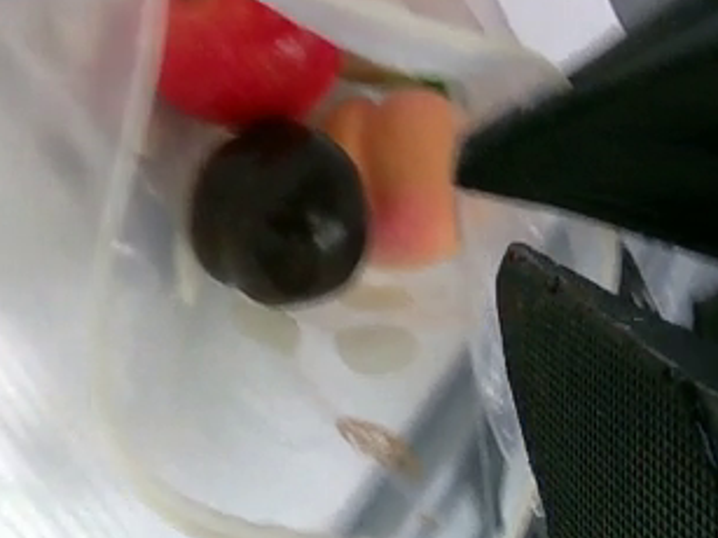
Where along the depth axis is point (368,211), counting from the camera (inches)? Roughly is fine. Number only.
Answer: 13
Which one's nearer, point (641,323) or point (344,452)?
Answer: point (641,323)
What is the distance between the camera and point (684,410) (inches)? Roughly is fine. Number only.
Answer: 4
